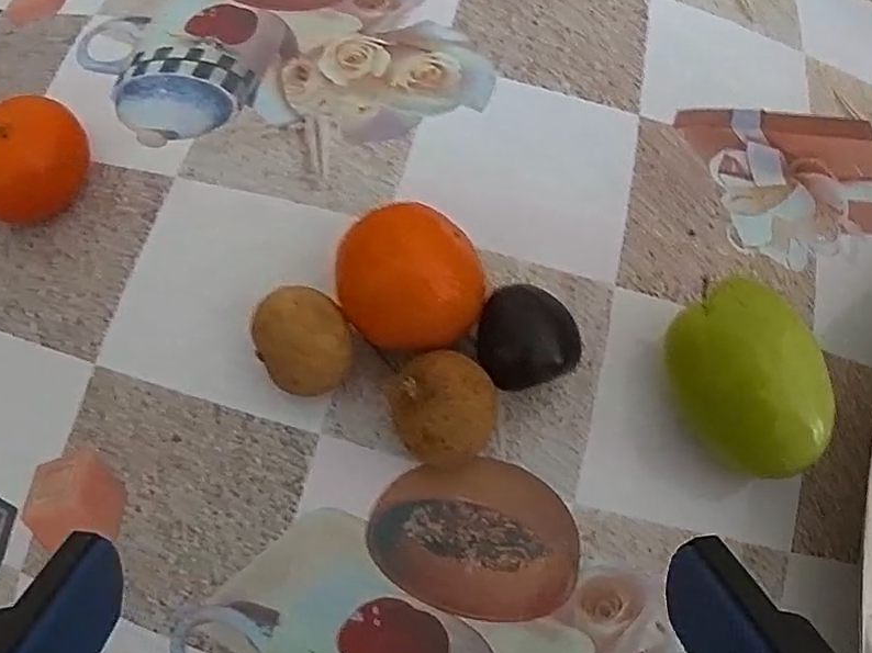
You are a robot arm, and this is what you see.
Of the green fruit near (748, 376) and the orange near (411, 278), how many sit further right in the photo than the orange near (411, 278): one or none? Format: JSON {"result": "one"}
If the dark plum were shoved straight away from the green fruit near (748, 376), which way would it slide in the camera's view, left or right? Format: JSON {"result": "left"}
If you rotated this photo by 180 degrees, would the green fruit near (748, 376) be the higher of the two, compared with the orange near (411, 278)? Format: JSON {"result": "yes"}
